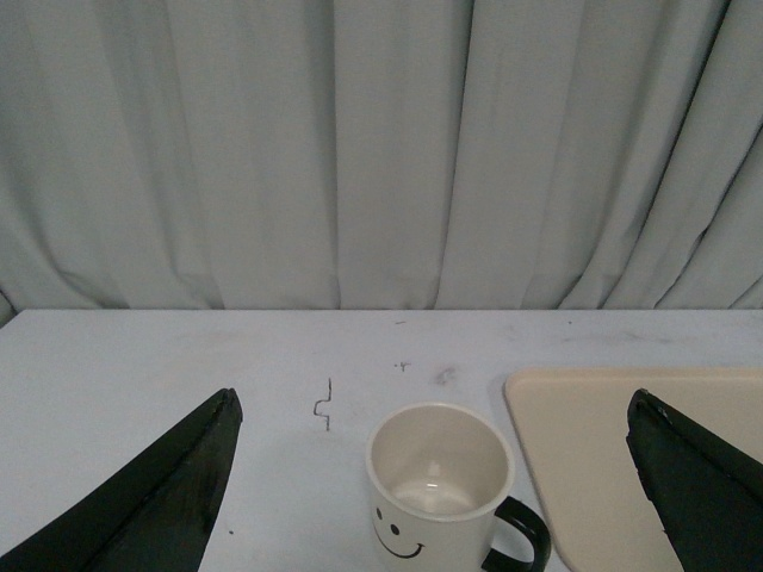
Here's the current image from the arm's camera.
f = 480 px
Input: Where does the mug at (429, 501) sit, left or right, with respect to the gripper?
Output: right
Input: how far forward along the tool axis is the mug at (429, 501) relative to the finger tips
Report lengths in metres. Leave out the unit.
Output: 0.161
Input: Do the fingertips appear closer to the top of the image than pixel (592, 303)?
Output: no
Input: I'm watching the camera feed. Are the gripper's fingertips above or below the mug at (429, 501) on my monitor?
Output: above
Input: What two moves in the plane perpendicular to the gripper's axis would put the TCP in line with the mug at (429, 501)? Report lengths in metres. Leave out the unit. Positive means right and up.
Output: (0.029, -0.255)
